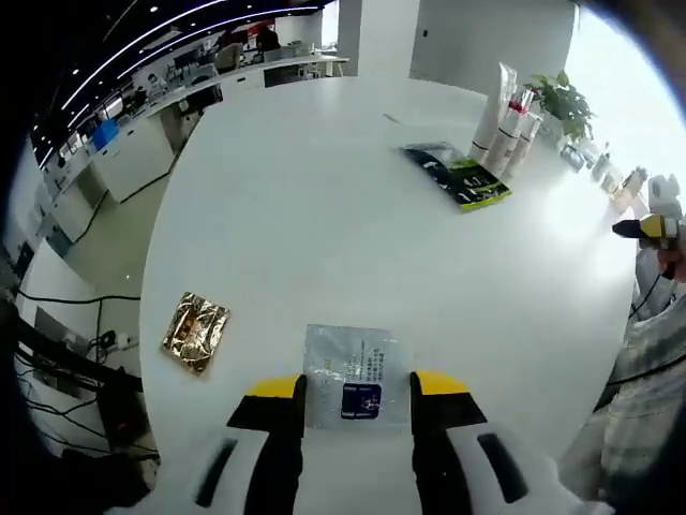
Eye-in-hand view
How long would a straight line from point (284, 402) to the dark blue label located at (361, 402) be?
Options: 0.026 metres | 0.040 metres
0.040 metres
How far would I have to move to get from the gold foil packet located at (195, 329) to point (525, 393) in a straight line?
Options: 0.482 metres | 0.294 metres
0.294 metres
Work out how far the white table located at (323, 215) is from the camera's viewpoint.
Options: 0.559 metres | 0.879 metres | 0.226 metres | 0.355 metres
0.226 metres
